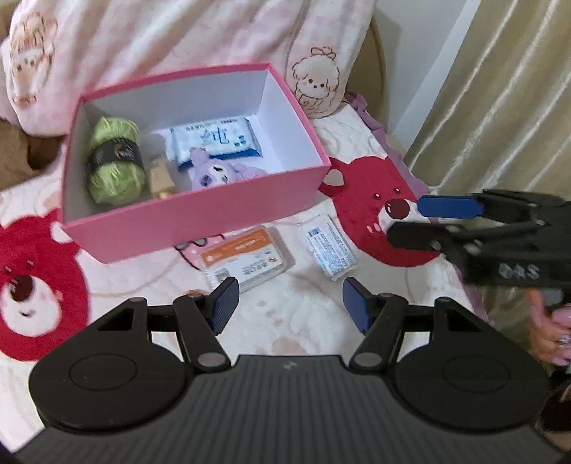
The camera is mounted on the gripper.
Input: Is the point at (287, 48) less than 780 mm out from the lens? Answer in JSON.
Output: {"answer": true}
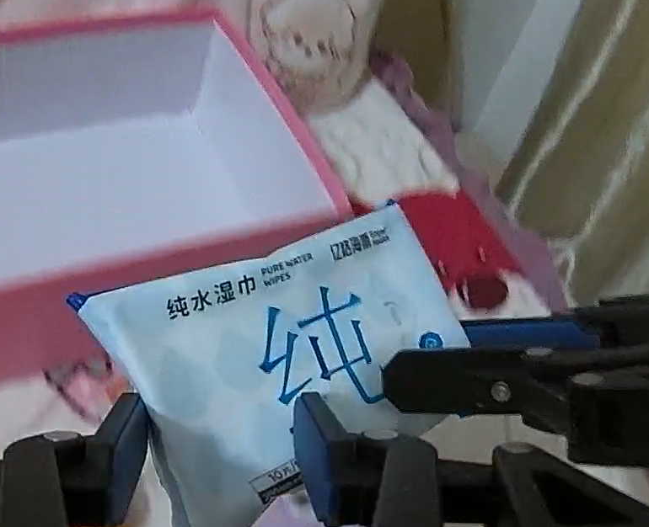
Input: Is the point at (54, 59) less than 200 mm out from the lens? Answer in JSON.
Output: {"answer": false}
